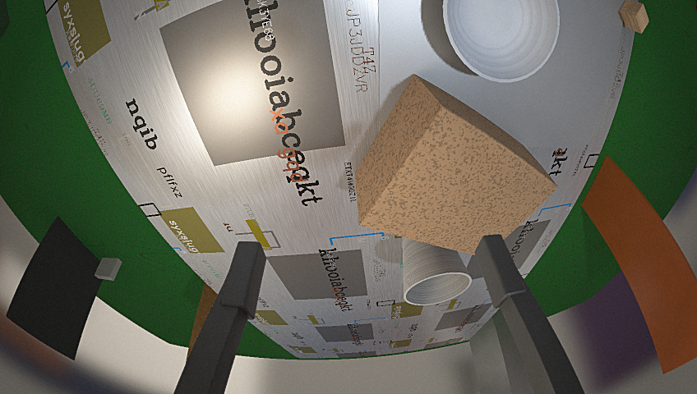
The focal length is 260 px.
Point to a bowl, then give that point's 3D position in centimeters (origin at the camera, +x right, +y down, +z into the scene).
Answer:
[502,35], at (13.9, -14.6, 17.3)

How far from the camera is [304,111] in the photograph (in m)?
0.23

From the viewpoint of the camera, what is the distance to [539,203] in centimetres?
21.9

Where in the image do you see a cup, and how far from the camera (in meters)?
(429,266), 0.278 meters

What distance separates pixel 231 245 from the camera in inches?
14.72

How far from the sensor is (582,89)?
7.94 inches

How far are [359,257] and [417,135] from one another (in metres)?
0.27

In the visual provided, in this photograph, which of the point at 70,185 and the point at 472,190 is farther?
the point at 70,185

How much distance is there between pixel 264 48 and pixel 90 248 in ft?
9.41

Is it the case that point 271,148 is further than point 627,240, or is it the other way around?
point 627,240

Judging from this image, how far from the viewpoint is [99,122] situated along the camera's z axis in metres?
0.21

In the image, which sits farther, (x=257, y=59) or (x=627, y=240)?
(x=627, y=240)

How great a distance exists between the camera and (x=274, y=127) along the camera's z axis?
24.4 cm

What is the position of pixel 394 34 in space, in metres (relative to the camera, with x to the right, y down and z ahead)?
(0.039, -0.135, 0.185)

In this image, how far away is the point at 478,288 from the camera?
521mm

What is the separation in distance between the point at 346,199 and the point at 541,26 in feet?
0.94

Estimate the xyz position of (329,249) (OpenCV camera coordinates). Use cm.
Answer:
(-2.9, 7.8, 38.2)

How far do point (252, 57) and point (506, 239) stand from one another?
0.46 m

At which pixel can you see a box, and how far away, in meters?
(446, 173), 0.189 meters

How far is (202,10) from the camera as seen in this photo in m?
0.16
